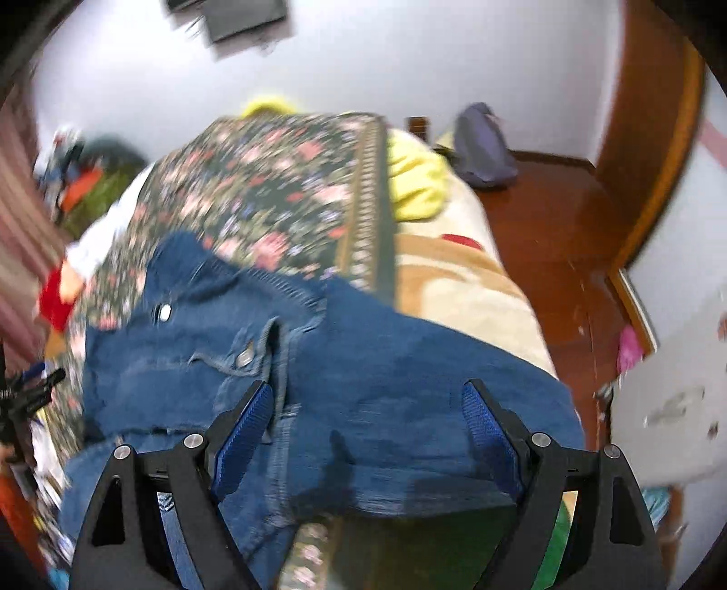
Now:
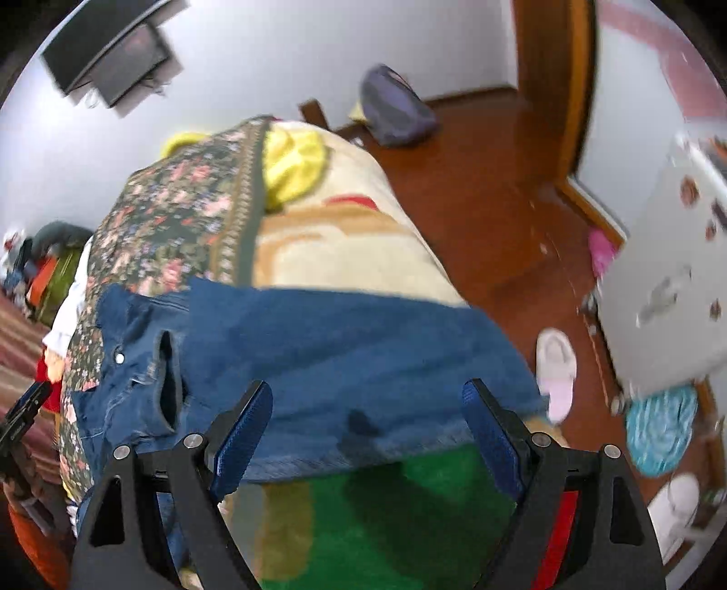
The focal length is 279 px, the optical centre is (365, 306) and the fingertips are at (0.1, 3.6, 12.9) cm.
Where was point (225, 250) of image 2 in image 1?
[360, 254]
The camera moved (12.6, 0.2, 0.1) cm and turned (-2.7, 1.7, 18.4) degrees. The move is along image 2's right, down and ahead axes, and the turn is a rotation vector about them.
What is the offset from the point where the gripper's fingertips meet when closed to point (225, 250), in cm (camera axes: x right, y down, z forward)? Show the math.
In image 1: (360, 254)
Lens distortion: too large to triangulate
Estimated depth ≈ 28.9 cm
Right of the camera ≈ -16.3 cm
Down from the camera ≈ -6.4 cm
From the fingertips = (right, down, depth) - fingertips = (-16.3, -6.4, 28.9) - (0.1, 3.6, 12.9) = (-16.4, -10.0, 16.0) cm
Between the fingers? no
